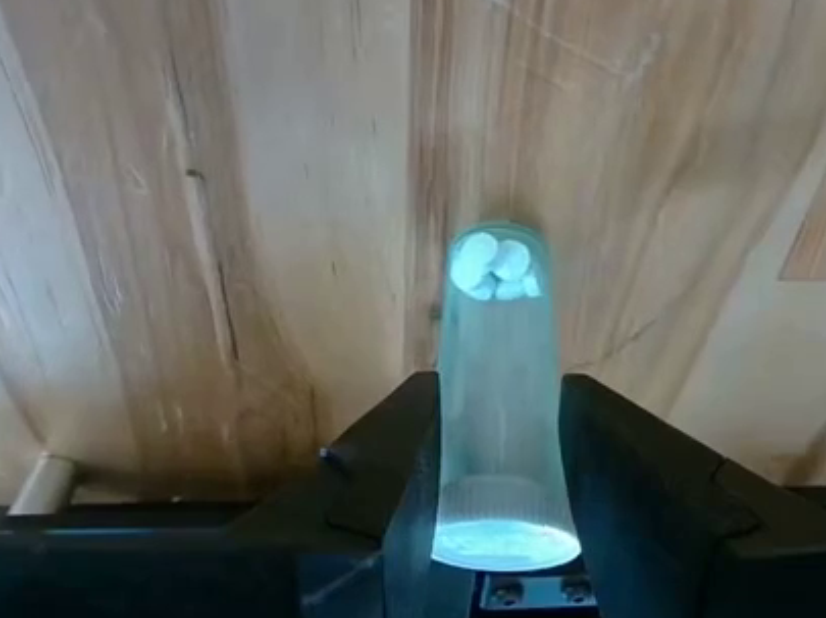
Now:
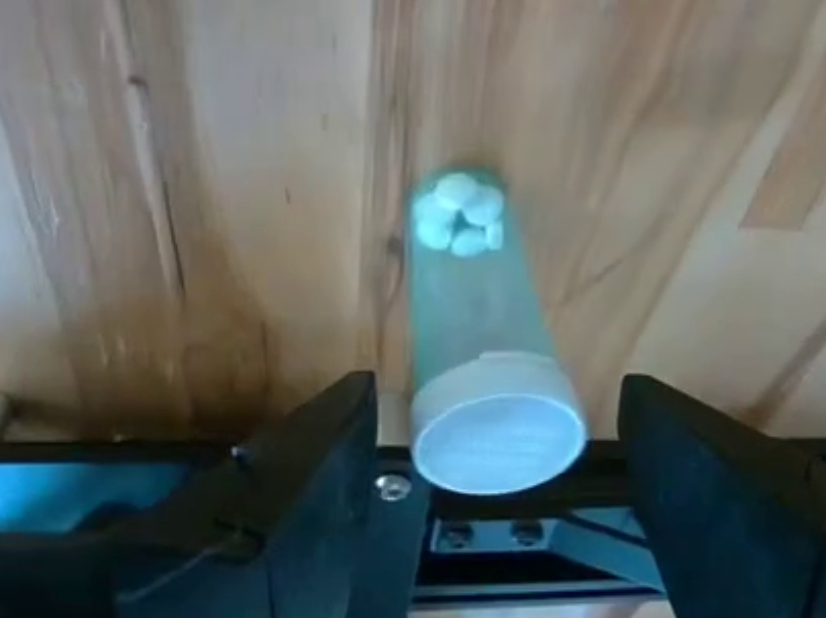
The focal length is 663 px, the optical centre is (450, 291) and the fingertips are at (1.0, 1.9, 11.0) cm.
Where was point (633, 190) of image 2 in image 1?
[668, 249]
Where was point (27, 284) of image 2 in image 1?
[94, 358]
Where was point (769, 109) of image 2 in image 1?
[800, 167]
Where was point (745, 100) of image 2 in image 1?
[775, 160]
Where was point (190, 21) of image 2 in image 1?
[243, 120]
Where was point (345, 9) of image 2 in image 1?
[384, 99]
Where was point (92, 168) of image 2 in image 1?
[153, 251]
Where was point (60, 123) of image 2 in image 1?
[125, 213]
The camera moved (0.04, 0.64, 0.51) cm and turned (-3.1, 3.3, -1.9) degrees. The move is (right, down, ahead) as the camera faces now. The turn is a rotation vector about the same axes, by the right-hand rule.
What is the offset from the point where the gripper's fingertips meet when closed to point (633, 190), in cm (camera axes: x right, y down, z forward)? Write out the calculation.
Same point in image 1: (668, 249)
Lens distortion: small
With the camera's turn undone = (668, 249) rotated by (3.1, -3.3, 1.9) degrees = (629, 220)
Shift in y = 220 - 190 = 30 px
Pixels from centre = 220 - 291 = -71 px
Depth = (focal length × move down - pixels from centre × move ahead) / shift = (663 × 0.64 - (-71) × 0.51) / 30 = (424.32 - (-36.21)) / 30 = 460.53 / 30 = 15.4 cm
Right of the camera = (x - centre x) × depth / focal length = (633 - 450) × 15.4 / 663 = 4.3 cm
Down from the camera = (y - centre y) × depth / focal length = (190 - 291) × 15.4 / 663 = -2.3 cm
Offset = (right, down, depth) - fingertips = (4.3, -2.3, 15.4) - (1.0, 1.9, 11.0) = (3.3, -4.2, 4.4) cm
If I closed now, would that point be between the fingertips? no
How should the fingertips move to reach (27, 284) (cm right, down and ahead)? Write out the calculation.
Same point in image 1: (94, 358)
Lens distortion: small
With the camera's turn undone = (94, 358) rotated by (3.1, -3.3, 1.9) degrees = (43, 311)
Shift in y = 311 - 284 = 27 px
Pixels from centre = 311 - 291 = 20 px
Depth = (focal length × move down - pixels from centre × move ahead) / shift = (663 × 0.64 - 20 × 0.51) / 27 = (424.32 - 10.2) / 27 = 414.12 / 27 = 15.3 cm
Right of the camera = (x - centre x) × depth / focal length = (27 - 450) × 15.3 / 663 = -9.8 cm
Down from the camera = (y - centre y) × depth / focal length = (284 - 291) × 15.3 / 663 = -0.2 cm
Offset = (right, down, depth) - fingertips = (-9.8, -0.2, 15.3) - (1.0, 1.9, 11.0) = (-10.8, -2.1, 4.3) cm
If I closed now, would that point be between the fingertips? no
